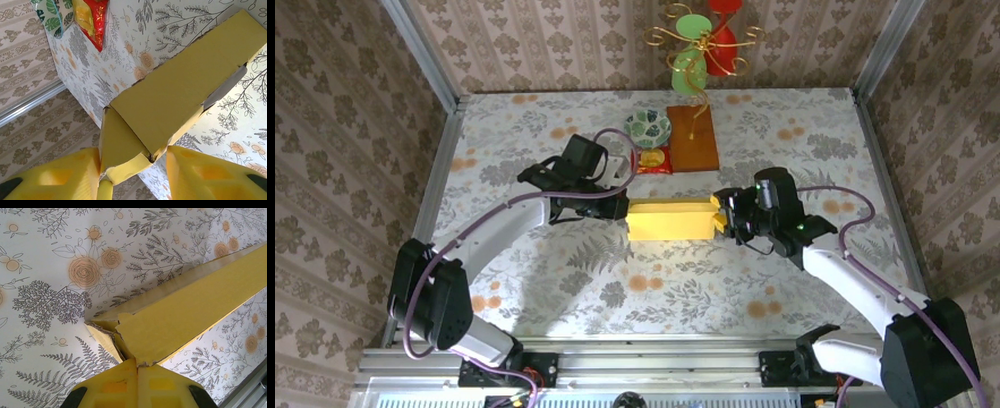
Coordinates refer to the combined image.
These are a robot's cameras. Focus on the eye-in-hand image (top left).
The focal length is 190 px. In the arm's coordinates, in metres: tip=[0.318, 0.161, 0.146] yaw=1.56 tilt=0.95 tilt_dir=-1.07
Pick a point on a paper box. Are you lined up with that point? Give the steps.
Paper box: pixel (178, 79)
Spot straight below the gripper: (134, 155)
Error right in the picture ~ -0.011 m (measured parallel to the ground, though from here the point appears right of the landing spot)
Error up in the picture ~ 0.017 m
Picture right, in the arm's axes = (cos(yaw), sin(yaw)) = (cos(1.56), sin(1.56)) = (0.011, 1.000)
Picture up, in the arm's axes = (-sin(yaw), cos(yaw)) = (-1.000, 0.011)
Move = error right * picture right + error up * picture up = -0.011 * (0.011, 1.000) + 0.017 * (-1.000, 0.011) = (-0.017, -0.011) m
Target = tip + move = (0.318, 0.161) + (-0.017, -0.011) = (0.301, 0.150) m
Distance to move = sqrt((-0.017)**2 + (-0.011)**2) = 0.02025 m
Lined up (within 0.02 m)? 0.02025 >= 0.02, so no
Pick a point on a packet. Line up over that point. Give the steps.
Packet: pixel (88, 16)
Spot straight below the gripper: (134, 155)
Error right in the picture ~ -0.233 m
Error up in the picture ~ -0.061 m (measured parallel to the ground, though from here the point appears above the landing spot)
Picture right, in the arm's axes = (cos(yaw), sin(yaw)) = (cos(1.56), sin(1.56)) = (0.011, 1.000)
Picture up, in the arm's axes = (-sin(yaw), cos(yaw)) = (-1.000, 0.011)
Move = error right * picture right + error up * picture up = -0.233 * (0.011, 1.000) + (-0.061) * (-1.000, 0.011) = (0.058, -0.234) m
Target = tip + move = (0.318, 0.161) + (0.058, -0.234) = (0.376, -0.073) m
Distance to move = sqrt(0.058**2 + (-0.234)**2) = 0.241 m
Lined up to begin with (within 0.02 m)? 0.241 >= 0.02, so no
